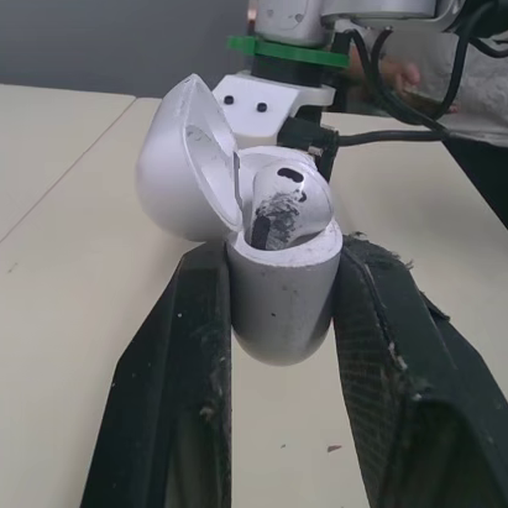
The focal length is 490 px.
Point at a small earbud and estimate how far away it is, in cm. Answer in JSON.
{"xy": [292, 195], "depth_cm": 8.2}
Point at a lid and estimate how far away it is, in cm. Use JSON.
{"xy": [187, 165], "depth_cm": 8.9}
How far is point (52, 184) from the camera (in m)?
0.408
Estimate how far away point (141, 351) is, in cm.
6.5
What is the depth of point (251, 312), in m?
0.084
